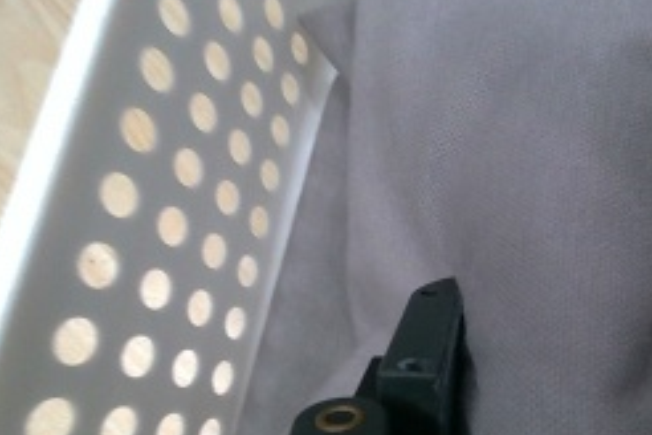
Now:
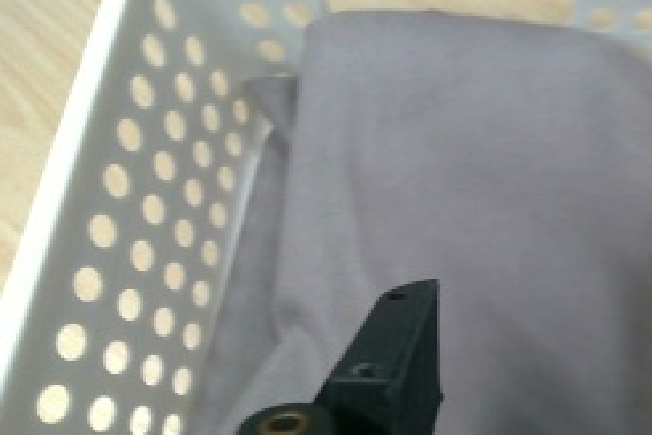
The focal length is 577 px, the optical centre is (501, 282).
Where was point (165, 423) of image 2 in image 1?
[203, 430]
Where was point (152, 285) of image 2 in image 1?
[185, 263]
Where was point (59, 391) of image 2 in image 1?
[60, 408]
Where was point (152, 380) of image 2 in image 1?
[186, 380]
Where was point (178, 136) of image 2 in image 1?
[222, 75]
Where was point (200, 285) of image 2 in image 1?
[246, 260]
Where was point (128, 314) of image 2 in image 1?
[154, 302]
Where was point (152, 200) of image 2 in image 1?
[187, 155]
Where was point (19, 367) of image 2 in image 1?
[0, 380]
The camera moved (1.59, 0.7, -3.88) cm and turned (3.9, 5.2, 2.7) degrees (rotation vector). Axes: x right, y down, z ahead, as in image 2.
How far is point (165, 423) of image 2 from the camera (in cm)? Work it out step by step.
Match in image 1: (203, 430)
Lens distortion: small
Without the rotation = (203, 430) rotated by (-3.9, -5.2, -2.7) degrees = (135, 498)
Parallax in y = 498 - 423 = 75 px
Pixels from centre = 498 - 282 = 216 px
Depth = (focal length · move down - pixels from centre · move ahead) / parallax = (577 · 0.7 - 216 · (-3.88)) / 75 = (403.9 - (-838.08)) / 75 = 1241.98 / 75 = 16.6 cm
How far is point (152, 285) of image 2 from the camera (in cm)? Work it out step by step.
Match in image 1: (185, 263)
Lens distortion: small
Without the rotation = (185, 263) rotated by (-3.9, -5.2, -2.7) degrees = (113, 319)
Parallax in x = 113 - 152 = -39 px
Pixels from centre = 113 - 501 = -388 px
Depth = (focal length · move right - pixels from centre · move ahead) / parallax = (577 · 1.59 - (-388) · (-3.88)) / (-39) = (917.43 - 1505.44) / (-39) = -588.01 / (-39) = 15.1 cm
